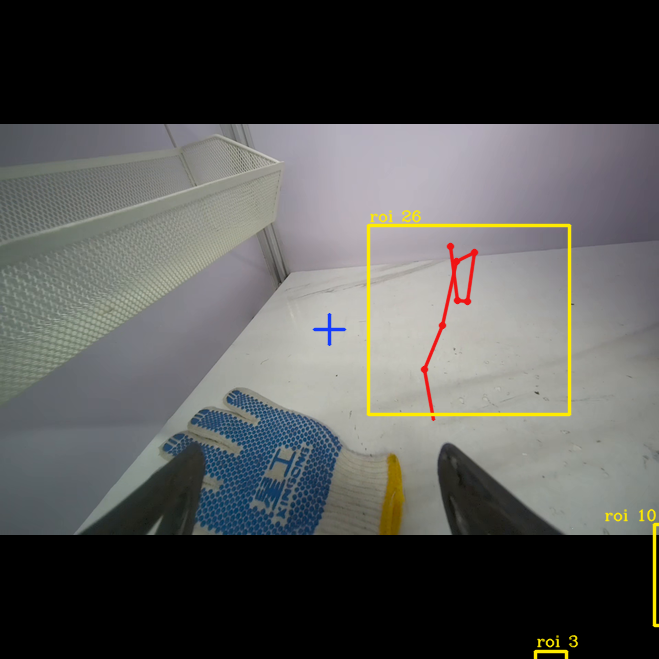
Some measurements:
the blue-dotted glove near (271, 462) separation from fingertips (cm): 11.9
